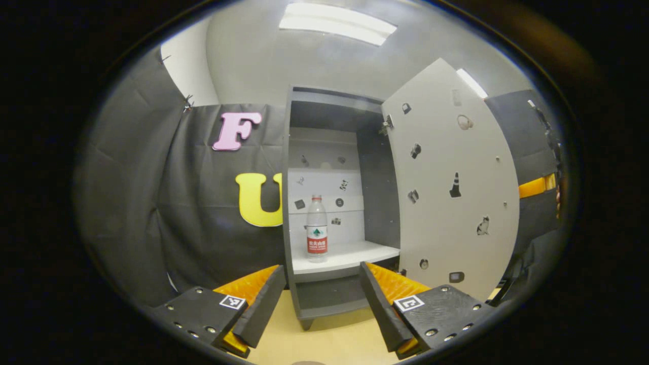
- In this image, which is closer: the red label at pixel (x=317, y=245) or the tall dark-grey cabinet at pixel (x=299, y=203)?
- The red label
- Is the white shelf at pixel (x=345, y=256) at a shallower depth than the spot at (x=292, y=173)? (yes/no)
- Yes
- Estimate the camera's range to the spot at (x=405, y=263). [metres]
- 0.443 metres
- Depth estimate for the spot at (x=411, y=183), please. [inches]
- 18.3 inches
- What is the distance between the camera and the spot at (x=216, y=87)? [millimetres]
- 1651 millimetres
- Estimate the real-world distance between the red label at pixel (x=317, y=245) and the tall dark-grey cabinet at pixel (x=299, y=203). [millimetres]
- 293 millimetres
